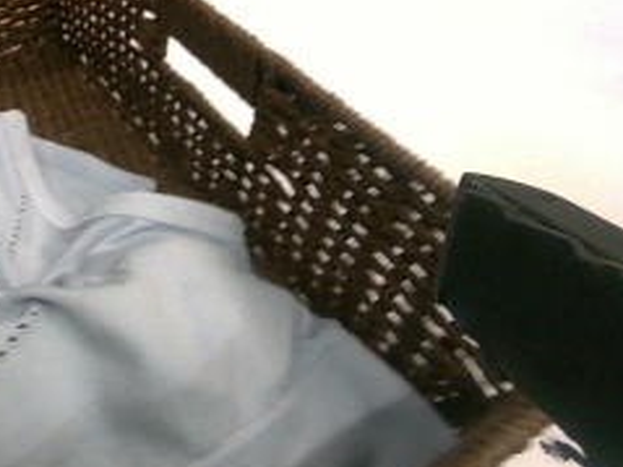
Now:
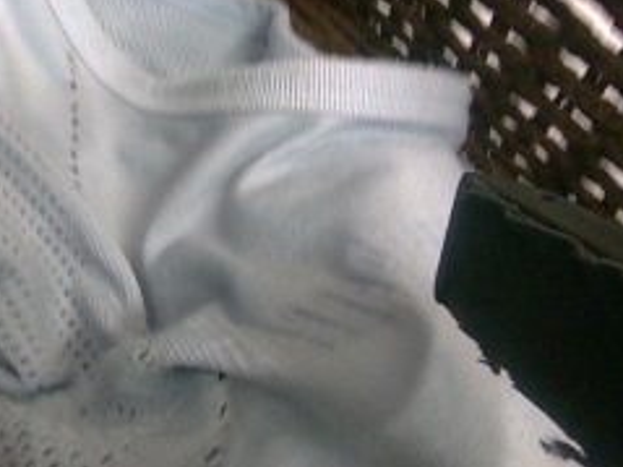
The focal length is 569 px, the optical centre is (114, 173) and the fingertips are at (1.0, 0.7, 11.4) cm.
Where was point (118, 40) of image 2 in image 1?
[56, 195]
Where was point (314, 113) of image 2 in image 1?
[132, 217]
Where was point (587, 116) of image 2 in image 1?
[299, 237]
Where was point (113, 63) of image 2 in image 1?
[49, 206]
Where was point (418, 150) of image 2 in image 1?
[188, 239]
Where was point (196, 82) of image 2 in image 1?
[86, 211]
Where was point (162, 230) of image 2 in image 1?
[48, 277]
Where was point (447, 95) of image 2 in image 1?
[216, 218]
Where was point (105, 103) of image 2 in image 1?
[41, 226]
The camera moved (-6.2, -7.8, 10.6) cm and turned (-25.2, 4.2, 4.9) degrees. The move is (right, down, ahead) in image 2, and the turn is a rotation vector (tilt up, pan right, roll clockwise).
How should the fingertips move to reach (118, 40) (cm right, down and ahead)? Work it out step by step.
In image 1: (56, 195)
Lens distortion: small
Without the rotation = (56, 195) rotated by (25.2, -4.2, -4.9) degrees = (-3, -62)
Parallax in x = -3 - 118 = -121 px
Pixels from centre = -3 - 114 = -117 px
Depth = (focal length * move right - pixels from centre * move ahead) / parallax = (569 * (-6.2) - (-117) * 10.6) / (-121) = (-3527.8 - (-1240.2)) / (-121) = -2287.6 / (-121) = 18.9 cm
Right of the camera = (x - centre x) * depth / focal length = (118 - 114) * 18.9 / 569 = 0.1 cm
Down from the camera = (y - centre y) * depth / focal length = (40 - 173) * 18.9 / 569 = -4.4 cm
From the fingertips = (right, down, depth) - fingertips = (0.1, -4.4, 18.9) - (1.0, 0.7, 11.4) = (-0.9, -5.1, 7.5) cm
Between the fingers? no
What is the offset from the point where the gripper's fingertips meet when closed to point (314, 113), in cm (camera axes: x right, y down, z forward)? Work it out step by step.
In image 1: (132, 217)
Lens distortion: small
Without the rotation = (132, 217) rotated by (25.2, -4.2, -4.9) degrees = (82, -43)
Parallax in x = 82 - 314 = -232 px
Pixels from centre = 82 - 114 = -32 px
Depth = (focal length * move right - pixels from centre * move ahead) / parallax = (569 * (-6.2) - (-32) * 10.6) / (-232) = (-3527.8 - (-339.2)) / (-232) = -3188.6 / (-232) = 13.7 cm
Right of the camera = (x - centre x) * depth / focal length = (314 - 114) * 13.7 / 569 = 4.8 cm
Down from the camera = (y - centre y) * depth / focal length = (113 - 173) * 13.7 / 569 = -1.4 cm
From the fingertips = (right, down, depth) - fingertips = (4.8, -1.4, 13.7) - (1.0, 0.7, 11.4) = (3.8, -2.1, 2.3) cm
Between the fingers? no
